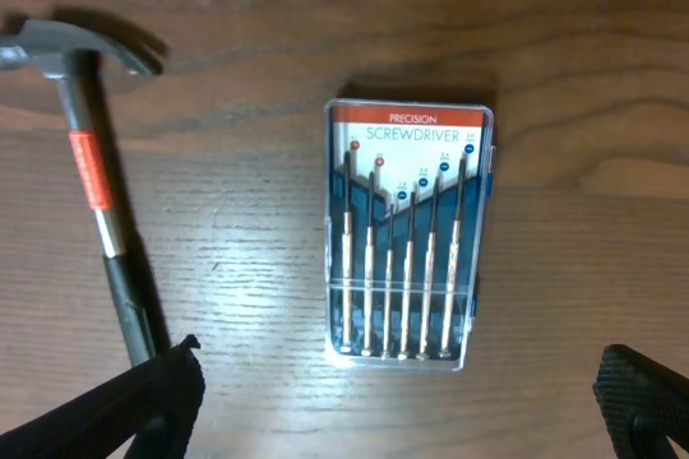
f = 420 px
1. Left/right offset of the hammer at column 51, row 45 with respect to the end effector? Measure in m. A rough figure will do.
Best guess: 0.14 metres left.
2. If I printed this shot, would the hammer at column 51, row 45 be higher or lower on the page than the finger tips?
The hammer at column 51, row 45 is higher in the shot.
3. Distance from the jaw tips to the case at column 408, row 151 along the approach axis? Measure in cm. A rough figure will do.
Roughly 11 centimetres.
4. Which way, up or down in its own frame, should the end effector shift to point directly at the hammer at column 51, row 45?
The gripper should go up.
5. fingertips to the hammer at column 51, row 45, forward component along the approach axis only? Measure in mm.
106 millimetres forward.
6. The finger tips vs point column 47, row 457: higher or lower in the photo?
The finger tips are higher in the photo.
